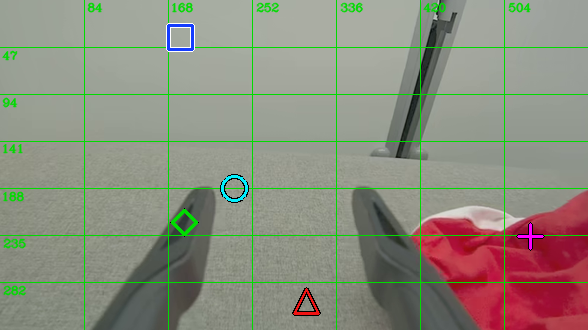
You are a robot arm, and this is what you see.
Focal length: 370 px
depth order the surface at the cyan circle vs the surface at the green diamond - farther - The surface at the cyan circle
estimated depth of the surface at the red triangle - 0.22 meters
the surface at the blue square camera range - 0.68 meters
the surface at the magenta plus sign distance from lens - 0.25 meters
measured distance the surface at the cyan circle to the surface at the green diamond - 0.25 meters
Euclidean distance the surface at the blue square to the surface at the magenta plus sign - 0.64 meters
